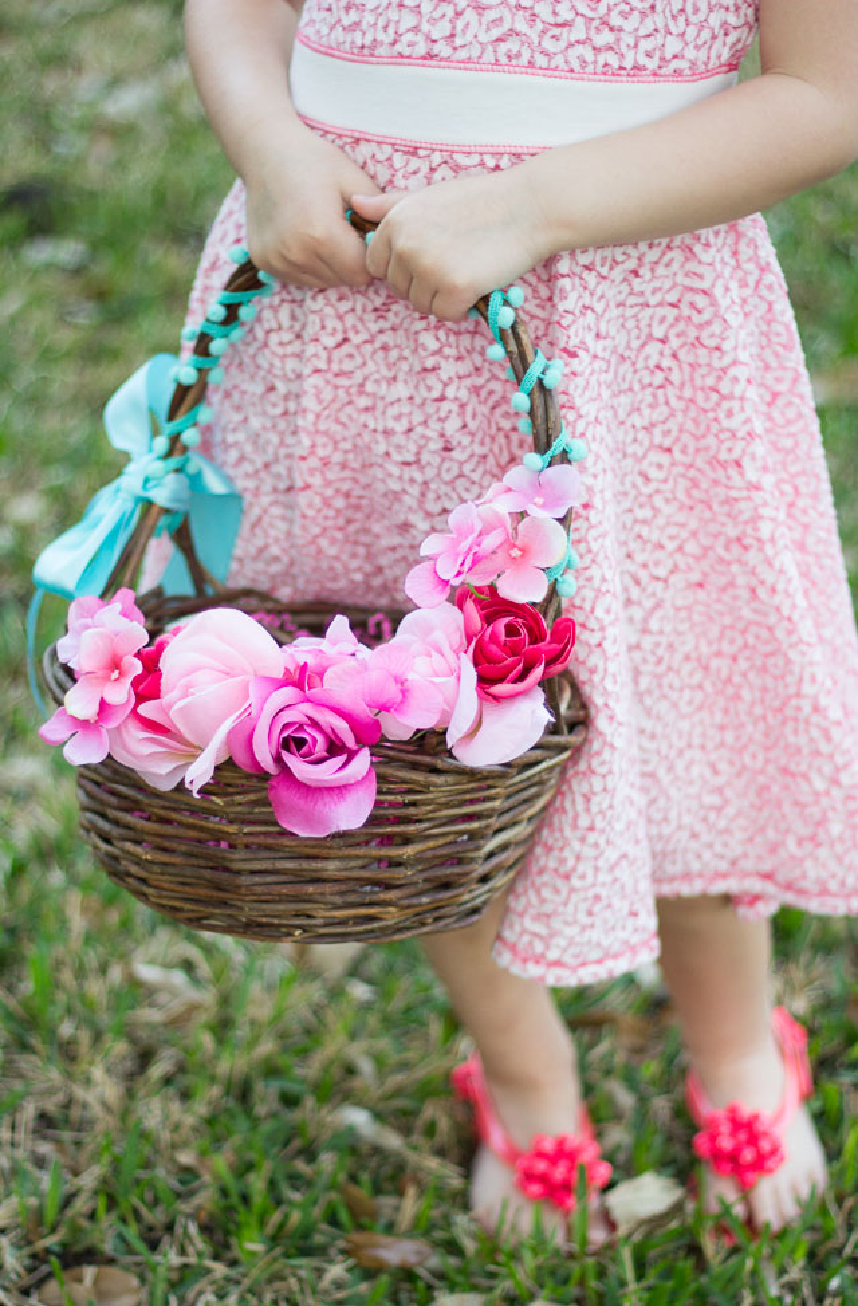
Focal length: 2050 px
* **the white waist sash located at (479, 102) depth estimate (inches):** 39
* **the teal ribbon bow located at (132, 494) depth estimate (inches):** 41
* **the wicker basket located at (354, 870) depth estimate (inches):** 37
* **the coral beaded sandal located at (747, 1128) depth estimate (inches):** 47
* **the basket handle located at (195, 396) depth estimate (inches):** 42
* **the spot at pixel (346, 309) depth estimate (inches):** 41
